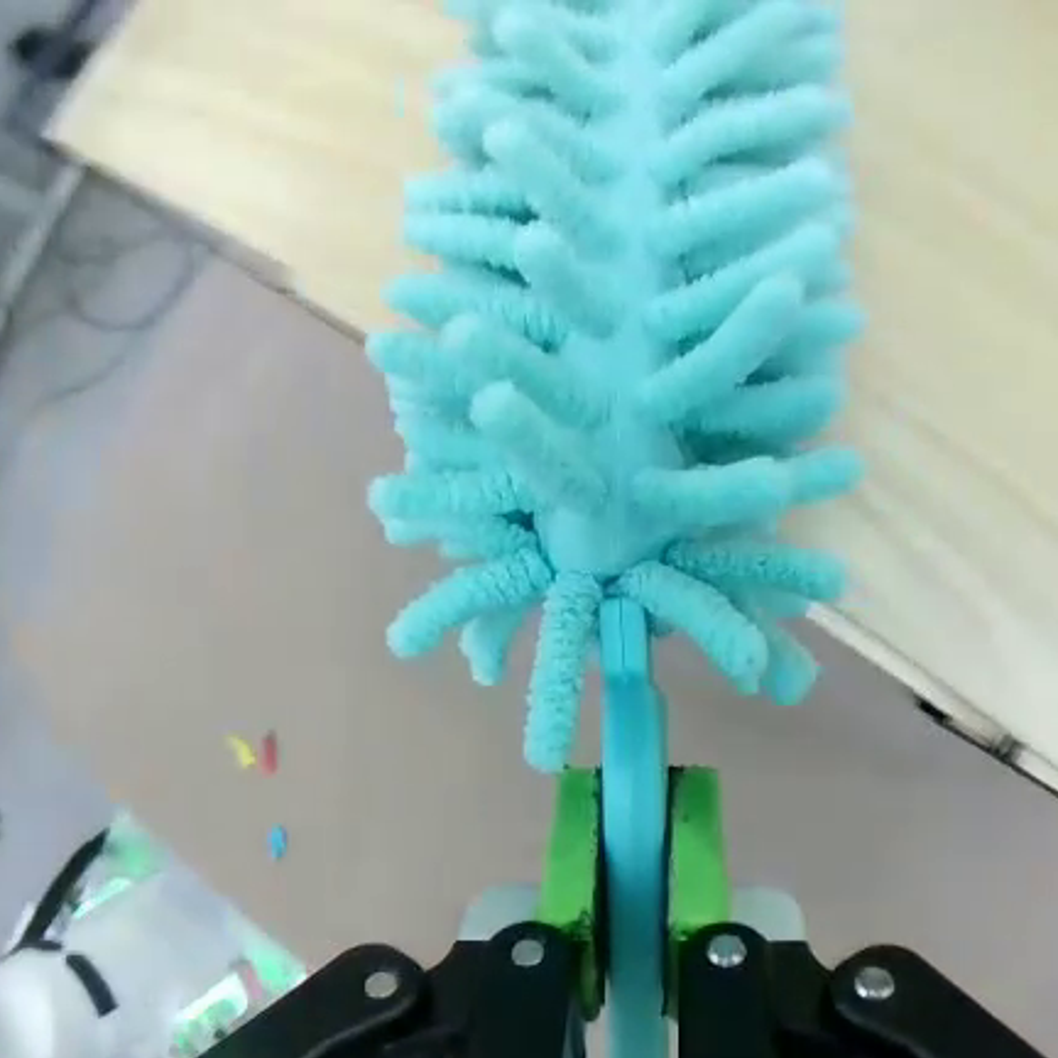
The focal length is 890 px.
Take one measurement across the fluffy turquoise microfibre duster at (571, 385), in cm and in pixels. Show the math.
Physical size ≈ 6.5 cm
Endpoints: (388, 385), (838, 385)
Apparent size = 838 - 388 = 450 px
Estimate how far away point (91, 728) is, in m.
0.611
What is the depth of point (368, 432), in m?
0.567
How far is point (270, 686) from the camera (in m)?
0.582
